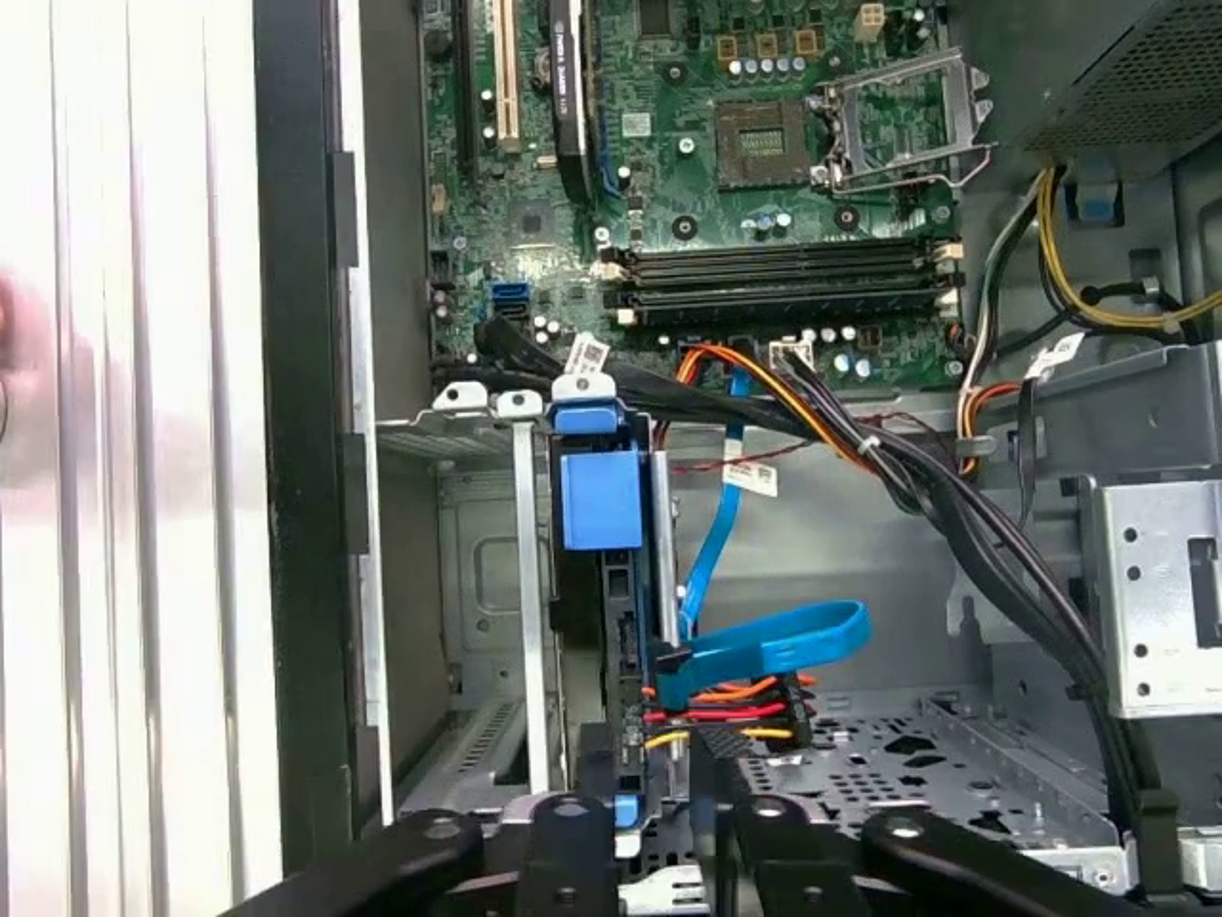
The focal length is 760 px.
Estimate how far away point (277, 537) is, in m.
0.192
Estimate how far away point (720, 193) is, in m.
0.351
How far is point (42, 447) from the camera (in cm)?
37.4
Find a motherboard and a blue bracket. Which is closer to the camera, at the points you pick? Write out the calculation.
Motherboard: pixel (663, 176), depth ≈ 35.2 cm
Blue bracket: pixel (812, 635), depth ≈ 21.0 cm
Compare the depths: 21.0 < 35.2
Closer: blue bracket
